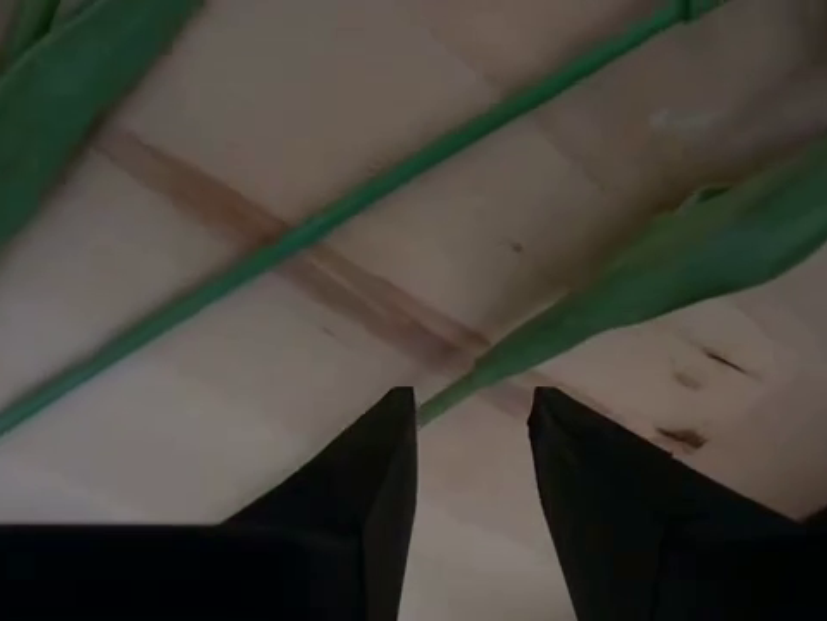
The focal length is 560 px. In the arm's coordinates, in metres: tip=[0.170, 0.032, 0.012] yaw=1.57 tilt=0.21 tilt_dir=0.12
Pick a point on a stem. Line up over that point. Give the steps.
Stem: at (302, 233)
Going straight down, the gripper lands at: (475, 376)
Error right in the image: about -0.034 m
Error up in the image: about 0.031 m
Image right, in the arm's axes = (cos(yaw), sin(yaw)) = (cos(1.57), sin(1.57)) = (0.001, 1.000)
Image up, in the arm's axes = (-sin(yaw), cos(yaw)) = (-1.000, 0.001)
Move = error right * image right + error up * image up = -0.034 * (0.001, 1.000) + 0.031 * (-1.000, 0.001) = (-0.031, -0.034) m
Goal = tip + move = (0.170, 0.032) + (-0.031, -0.034) = (0.139, -0.002) m
Distance to move = sqrt((-0.031)^2 + (-0.034)^2) = 0.046 m
Lined up before moving (within 0.02 m)? 0.046 >= 0.02, so no
